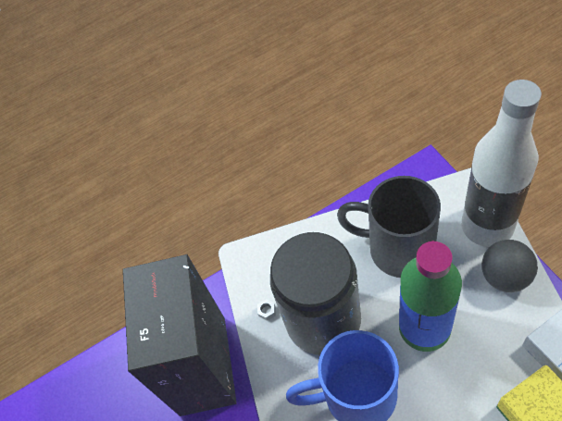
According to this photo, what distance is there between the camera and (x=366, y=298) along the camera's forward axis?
73.1 cm

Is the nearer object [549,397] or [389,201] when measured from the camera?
[549,397]

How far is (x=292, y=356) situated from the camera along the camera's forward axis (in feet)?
2.326

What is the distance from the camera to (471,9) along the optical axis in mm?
1900

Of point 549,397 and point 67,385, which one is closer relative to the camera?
point 549,397

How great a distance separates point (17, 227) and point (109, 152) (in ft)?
1.045

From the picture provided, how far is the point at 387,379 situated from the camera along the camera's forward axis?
2.223 ft

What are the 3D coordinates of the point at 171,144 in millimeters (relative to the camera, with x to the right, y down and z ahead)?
(-303, -182, 1801)

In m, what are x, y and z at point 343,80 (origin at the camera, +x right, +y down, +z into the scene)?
(0.175, -0.365, 1.831)

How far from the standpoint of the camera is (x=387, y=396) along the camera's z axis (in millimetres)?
587

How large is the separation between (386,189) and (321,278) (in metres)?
0.151

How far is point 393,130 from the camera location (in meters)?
1.720

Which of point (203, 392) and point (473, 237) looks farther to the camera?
point (473, 237)

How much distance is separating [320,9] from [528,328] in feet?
4.930

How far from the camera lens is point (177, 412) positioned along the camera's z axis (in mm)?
679

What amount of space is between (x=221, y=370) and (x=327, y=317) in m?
0.124

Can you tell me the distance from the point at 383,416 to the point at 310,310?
0.138 meters

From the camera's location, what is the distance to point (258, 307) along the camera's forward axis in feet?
2.404

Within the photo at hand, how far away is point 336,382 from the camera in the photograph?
68.4 cm

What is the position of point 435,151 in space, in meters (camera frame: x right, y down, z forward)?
(0.195, -0.075, 0.820)

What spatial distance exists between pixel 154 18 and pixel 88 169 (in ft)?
1.936
